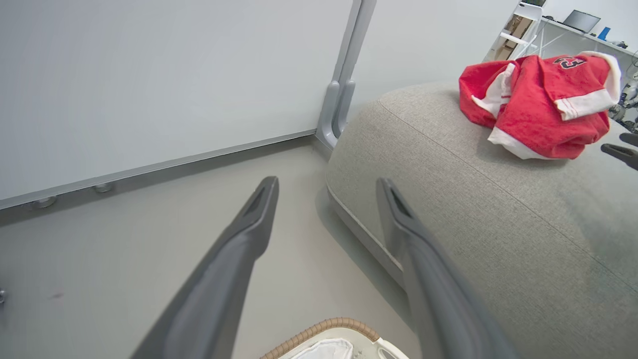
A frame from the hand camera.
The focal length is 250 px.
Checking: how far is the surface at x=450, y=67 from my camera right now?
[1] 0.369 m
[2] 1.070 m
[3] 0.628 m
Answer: [2]
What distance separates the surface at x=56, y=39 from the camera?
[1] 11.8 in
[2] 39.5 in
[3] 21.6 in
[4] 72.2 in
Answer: [1]
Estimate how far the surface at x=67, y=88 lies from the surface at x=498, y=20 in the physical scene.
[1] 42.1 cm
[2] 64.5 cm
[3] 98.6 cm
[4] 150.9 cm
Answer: [4]
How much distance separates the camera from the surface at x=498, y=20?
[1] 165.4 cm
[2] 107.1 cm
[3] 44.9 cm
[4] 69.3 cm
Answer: [2]
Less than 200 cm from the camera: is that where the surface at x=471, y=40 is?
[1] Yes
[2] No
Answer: [1]
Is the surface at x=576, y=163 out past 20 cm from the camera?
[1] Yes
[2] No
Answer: [1]
